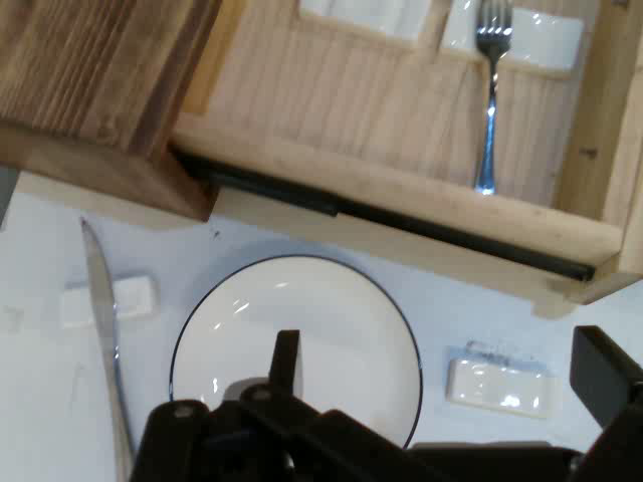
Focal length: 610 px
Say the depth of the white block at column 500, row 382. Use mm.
440
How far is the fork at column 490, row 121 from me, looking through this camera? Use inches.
18.7
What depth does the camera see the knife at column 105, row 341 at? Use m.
0.484
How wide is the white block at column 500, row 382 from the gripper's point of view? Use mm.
31
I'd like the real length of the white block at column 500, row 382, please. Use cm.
7.3
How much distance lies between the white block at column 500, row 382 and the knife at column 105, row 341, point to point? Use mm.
304
